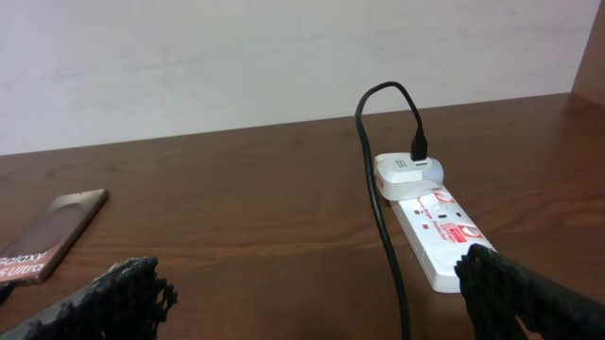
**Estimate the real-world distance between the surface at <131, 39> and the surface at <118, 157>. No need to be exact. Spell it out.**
two hundred twelve millimetres

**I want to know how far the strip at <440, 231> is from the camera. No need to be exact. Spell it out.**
two hundred ninety-two millimetres

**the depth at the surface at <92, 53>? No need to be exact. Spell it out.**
five hundred thirty-six millimetres

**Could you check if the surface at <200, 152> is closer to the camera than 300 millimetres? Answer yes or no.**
no

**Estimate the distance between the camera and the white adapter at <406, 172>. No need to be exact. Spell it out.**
three hundred thirty millimetres

